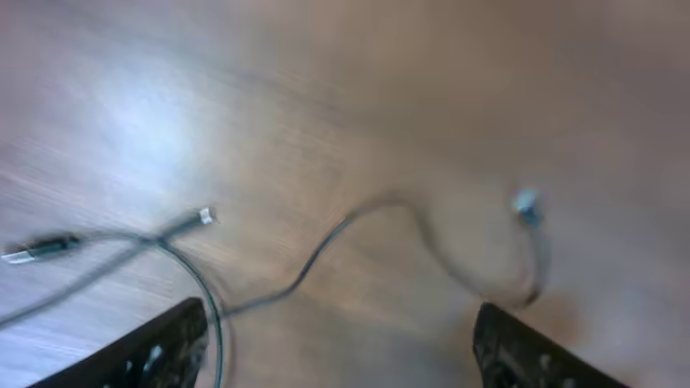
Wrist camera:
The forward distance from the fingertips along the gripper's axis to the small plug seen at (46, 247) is 11 centimetres.
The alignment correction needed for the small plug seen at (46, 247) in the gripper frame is 19 centimetres to the left and 6 centimetres down.
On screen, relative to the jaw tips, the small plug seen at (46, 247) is higher.
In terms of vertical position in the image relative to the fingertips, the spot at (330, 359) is further down.
